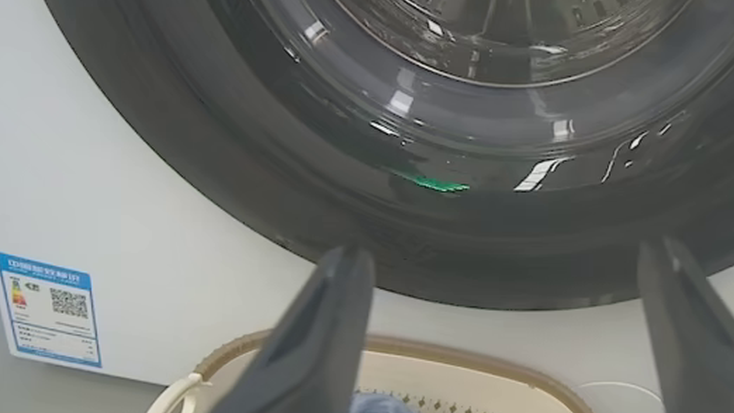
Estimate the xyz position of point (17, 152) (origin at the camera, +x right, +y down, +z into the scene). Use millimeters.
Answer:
(-212, -35, 486)

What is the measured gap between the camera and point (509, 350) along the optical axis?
52.4 centimetres

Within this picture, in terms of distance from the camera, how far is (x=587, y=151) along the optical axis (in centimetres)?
40.6

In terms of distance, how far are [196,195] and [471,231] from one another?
0.182 m

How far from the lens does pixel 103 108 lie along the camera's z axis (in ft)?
1.489

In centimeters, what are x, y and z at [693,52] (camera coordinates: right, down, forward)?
(19.0, -8.9, 37.6)

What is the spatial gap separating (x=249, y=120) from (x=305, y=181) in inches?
1.85

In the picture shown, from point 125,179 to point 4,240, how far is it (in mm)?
111

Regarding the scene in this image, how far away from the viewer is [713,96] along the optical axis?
0.363 metres

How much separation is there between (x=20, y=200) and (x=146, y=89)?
0.519 ft

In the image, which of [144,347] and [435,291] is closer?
[435,291]

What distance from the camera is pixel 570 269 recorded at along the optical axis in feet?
1.350

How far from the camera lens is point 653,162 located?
1.249 ft

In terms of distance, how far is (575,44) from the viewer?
41.5 cm

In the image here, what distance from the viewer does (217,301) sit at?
536 mm

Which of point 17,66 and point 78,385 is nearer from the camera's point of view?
point 17,66

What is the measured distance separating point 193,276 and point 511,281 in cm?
22.7

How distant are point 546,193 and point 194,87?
205 mm

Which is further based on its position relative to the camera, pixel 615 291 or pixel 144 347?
pixel 144 347

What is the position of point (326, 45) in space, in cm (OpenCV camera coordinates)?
(-2.3, -9.5, 42.2)

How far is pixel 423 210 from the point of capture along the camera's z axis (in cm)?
41.6
